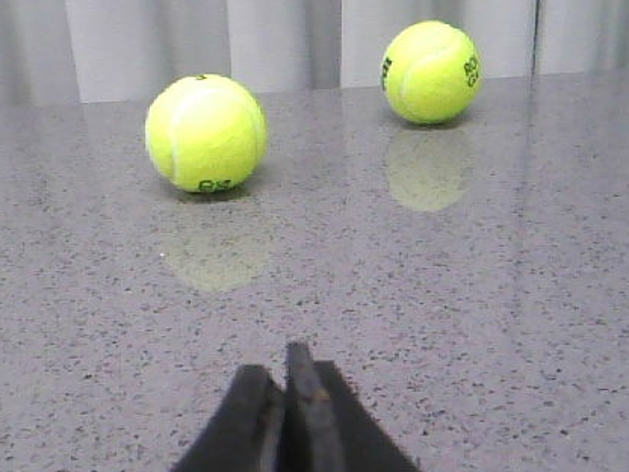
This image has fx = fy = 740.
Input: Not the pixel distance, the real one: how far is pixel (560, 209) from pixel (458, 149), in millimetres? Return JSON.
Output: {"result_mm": 113}
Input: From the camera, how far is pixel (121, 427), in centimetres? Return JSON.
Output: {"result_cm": 24.7}
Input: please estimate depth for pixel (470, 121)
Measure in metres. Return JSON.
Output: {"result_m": 0.544}
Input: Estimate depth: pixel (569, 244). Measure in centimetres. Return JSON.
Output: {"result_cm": 35.4}
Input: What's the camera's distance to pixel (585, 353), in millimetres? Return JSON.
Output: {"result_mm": 273}
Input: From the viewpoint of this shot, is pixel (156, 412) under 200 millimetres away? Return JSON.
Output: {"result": false}
